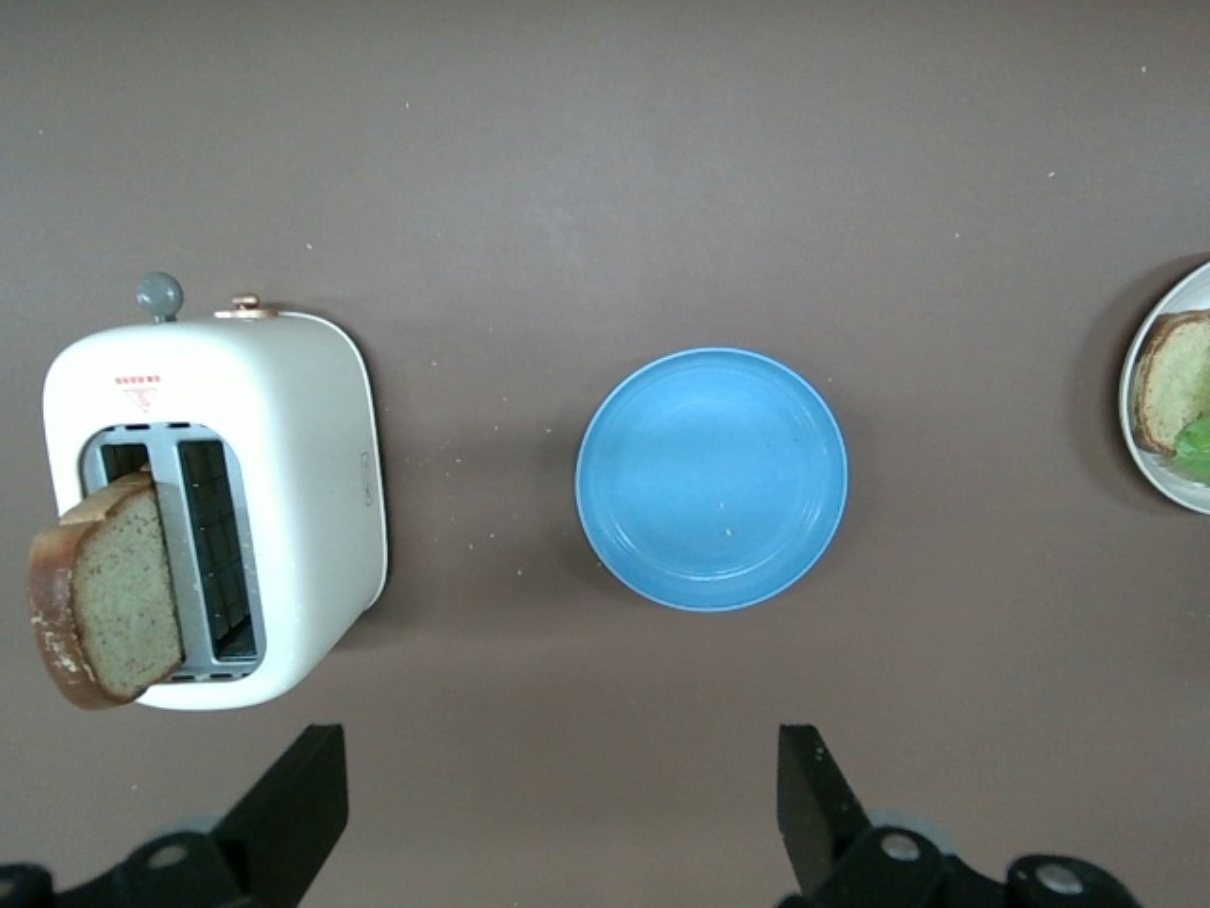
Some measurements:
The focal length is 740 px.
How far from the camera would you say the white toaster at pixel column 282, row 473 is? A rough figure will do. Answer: 40 cm
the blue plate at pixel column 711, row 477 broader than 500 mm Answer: Nope
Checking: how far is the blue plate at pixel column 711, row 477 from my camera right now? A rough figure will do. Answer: 55 cm
